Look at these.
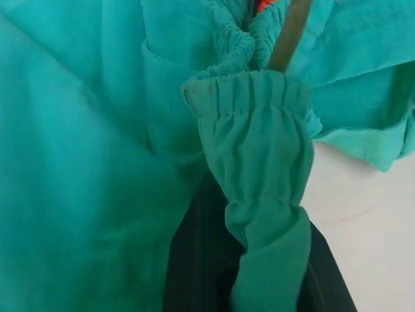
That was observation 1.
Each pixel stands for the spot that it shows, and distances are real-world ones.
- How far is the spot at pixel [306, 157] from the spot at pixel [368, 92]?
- Around 0.100 metres
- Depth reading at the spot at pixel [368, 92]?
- Around 0.139 metres
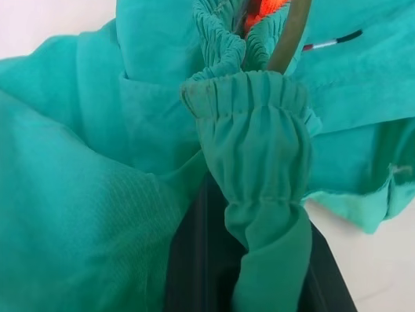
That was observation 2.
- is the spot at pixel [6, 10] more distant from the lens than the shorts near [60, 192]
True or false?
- True
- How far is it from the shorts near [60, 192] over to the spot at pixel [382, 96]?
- Around 0.138 metres
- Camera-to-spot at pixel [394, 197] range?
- Around 0.136 metres
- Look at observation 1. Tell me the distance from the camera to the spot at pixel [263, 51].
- Around 0.087 metres
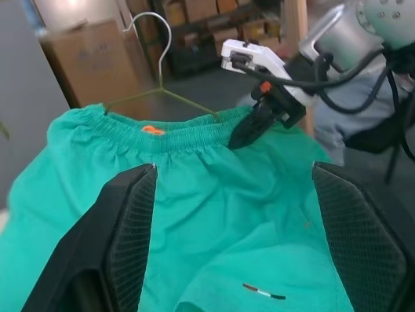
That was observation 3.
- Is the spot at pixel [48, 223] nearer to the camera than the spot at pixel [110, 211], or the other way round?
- The spot at pixel [110, 211]
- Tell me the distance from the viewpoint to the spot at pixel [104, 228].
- Around 0.068 metres
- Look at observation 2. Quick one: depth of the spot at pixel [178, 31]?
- Around 0.133 metres
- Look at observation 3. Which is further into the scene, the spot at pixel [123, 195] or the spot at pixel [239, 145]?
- The spot at pixel [239, 145]
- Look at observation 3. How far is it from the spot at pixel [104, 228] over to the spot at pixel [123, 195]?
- Around 0.011 metres
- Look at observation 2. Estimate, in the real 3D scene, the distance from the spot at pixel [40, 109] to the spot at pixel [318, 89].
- Around 0.121 metres
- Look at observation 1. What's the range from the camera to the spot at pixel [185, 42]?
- Around 0.117 metres
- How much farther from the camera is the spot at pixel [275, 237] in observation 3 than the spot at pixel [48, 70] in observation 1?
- 0.201 metres
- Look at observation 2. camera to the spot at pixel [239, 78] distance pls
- Around 0.062 metres
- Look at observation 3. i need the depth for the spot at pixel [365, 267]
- Around 0.073 metres
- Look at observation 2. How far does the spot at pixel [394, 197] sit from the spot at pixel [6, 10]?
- Around 0.250 metres
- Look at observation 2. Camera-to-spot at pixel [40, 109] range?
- Around 0.122 metres
